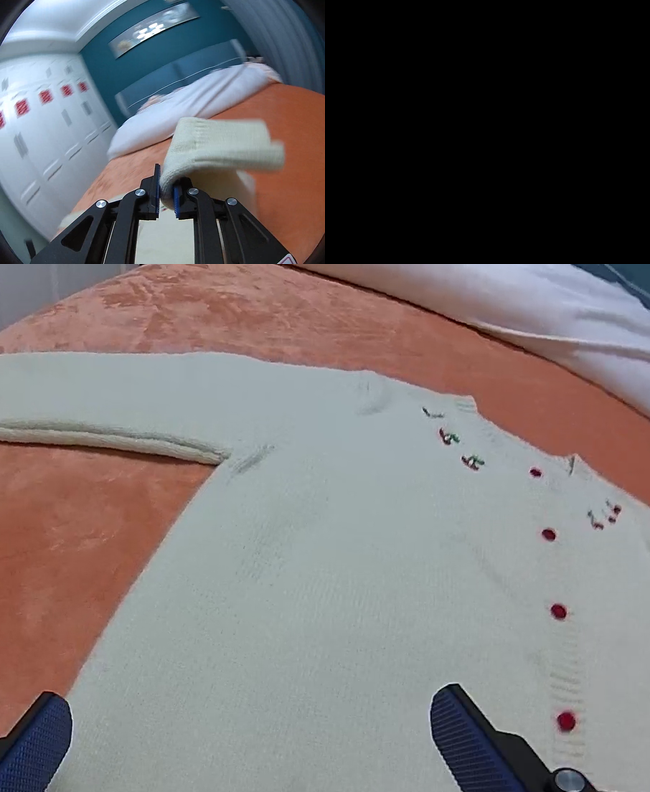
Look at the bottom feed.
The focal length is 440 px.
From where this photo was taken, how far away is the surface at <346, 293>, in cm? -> approximately 77.4 cm
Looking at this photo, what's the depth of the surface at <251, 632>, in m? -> approximately 0.191 m
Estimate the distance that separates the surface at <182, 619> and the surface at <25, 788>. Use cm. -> approximately 12.0 cm
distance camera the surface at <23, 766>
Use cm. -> approximately 6.6 cm
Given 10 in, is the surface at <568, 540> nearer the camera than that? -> no
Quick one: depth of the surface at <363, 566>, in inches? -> approximately 9.4 in
